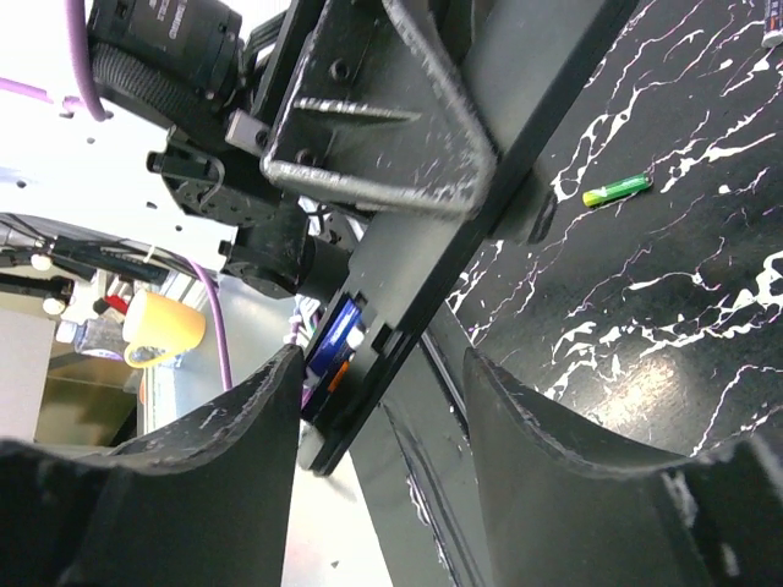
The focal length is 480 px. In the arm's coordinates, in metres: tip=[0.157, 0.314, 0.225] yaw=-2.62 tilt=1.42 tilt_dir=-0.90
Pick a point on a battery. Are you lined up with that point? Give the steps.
Battery: pixel (634, 184)
Going straight down, the gripper lands at: (390, 361)
Error right in the image ≈ 0.040 m
Error up in the image ≈ 0.167 m
Image right, in the arm's axes = (cos(yaw), sin(yaw)) = (cos(-2.62), sin(-2.62)) = (-0.867, -0.498)
Image up, in the arm's axes = (-sin(yaw), cos(yaw)) = (0.498, -0.867)
Move = error right · image right + error up · image up = 0.040 · (-0.867, -0.498) + 0.167 · (0.498, -0.867) = (0.048, -0.165) m
Target = tip + move = (0.157, 0.314) + (0.048, -0.165) = (0.205, 0.149) m
Length of the move = √(0.048² + (-0.165)²) = 0.172 m
Lined up (within 0.02 m)? 0.172 ≥ 0.02, so no
